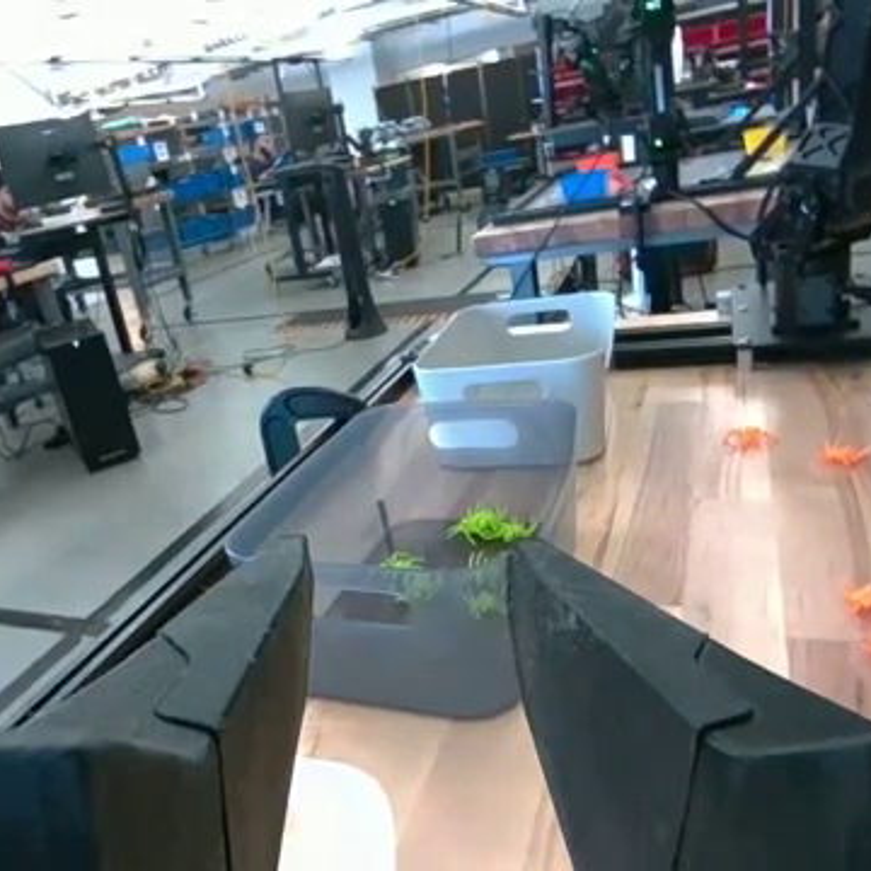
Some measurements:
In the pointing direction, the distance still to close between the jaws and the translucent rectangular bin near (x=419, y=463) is 40 cm.
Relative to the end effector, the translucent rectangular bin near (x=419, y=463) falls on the right.
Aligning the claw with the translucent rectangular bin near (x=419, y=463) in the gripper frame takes 4 cm right and 14 cm down.
